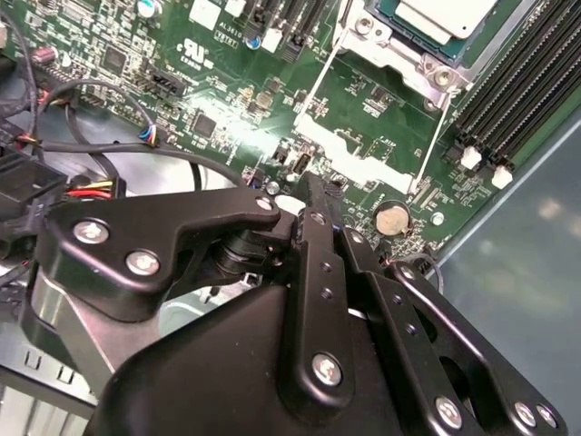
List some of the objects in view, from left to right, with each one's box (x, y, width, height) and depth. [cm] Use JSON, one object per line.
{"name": "black cable", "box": [0, 9, 38, 128], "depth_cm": 19.5}
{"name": "green motherboard", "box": [1, 0, 579, 255], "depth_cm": 19.5}
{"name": "black cable", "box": [32, 145, 12, 18], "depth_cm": 19.5}
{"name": "black cable", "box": [38, 78, 116, 48], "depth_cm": 19.2}
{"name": "black cable", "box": [64, 104, 56, 75], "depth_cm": 20.4}
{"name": "black square chip", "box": [103, 46, 24, 29], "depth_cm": 19.3}
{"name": "black cable", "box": [190, 164, 12, 27], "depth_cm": 22.2}
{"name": "black square chip", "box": [193, 114, 24, 24], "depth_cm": 20.5}
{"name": "black memory slot", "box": [243, 0, 38, 40], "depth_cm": 16.5}
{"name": "black memory slot", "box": [282, 0, 47, 63], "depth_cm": 16.6}
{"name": "black cable", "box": [397, 253, 47, 41], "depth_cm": 22.7}
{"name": "black memory slot", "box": [458, 0, 113, 130], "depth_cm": 16.7}
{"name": "black memory slot", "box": [470, 5, 111, 139], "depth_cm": 17.8}
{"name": "black memory slot", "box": [487, 37, 94, 109], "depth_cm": 17.0}
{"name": "black memory slot", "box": [501, 67, 80, 91], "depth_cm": 17.2}

